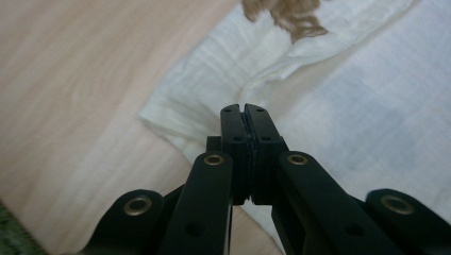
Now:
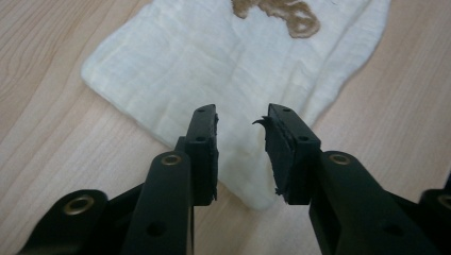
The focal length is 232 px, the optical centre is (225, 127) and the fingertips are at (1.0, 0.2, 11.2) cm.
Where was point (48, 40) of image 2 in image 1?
[128, 63]
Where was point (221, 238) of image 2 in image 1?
out of view
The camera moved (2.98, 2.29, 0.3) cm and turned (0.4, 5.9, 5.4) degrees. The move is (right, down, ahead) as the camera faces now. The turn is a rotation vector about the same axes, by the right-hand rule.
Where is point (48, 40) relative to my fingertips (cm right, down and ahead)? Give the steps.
Match in image 1: (128, 63)
Lens distortion: small
Corrected for the turn = (128, 63) rotated by (-0.4, -5.9, -5.4) degrees = (93, 72)
Parallax in x = 93 - 48 = 45 px
Pixels from centre = 93 - 225 = -132 px
Depth = (focal length * move right - pixels from centre * move ahead) / parallax = (232 * 2.98 - (-132) * 0.3) / 45 = (691.36 - (-39.6)) / 45 = 730.96 / 45 = 16.2 cm
Right of the camera ~ -12.5 cm
Down from the camera ~ -6.2 cm
Offset = (right, down, depth) - fingertips = (-12.5, -6.2, 16.2) - (1.0, 0.2, 11.2) = (-13.5, -6.4, 5.0) cm
Would the fingertips close on that exact spot? no
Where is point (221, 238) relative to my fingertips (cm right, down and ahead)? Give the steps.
Match in image 1: out of view, so can't triangulate
Depth ~ 13.1 cm
Right of the camera = (x - centre x) * depth / focal length = (221 - 225) * 13.1 / 232 = -0.2 cm
Down from the camera = (y - centre y) * depth / focal length = (238 - 127) * 13.1 / 232 = 6.3 cm
Offset = (right, down, depth) - fingertips = (-0.2, 6.3, 13.1) - (1.0, 0.2, 11.2) = (-1.2, 6.1, 1.9) cm
Would the fingertips close on that exact spot? no
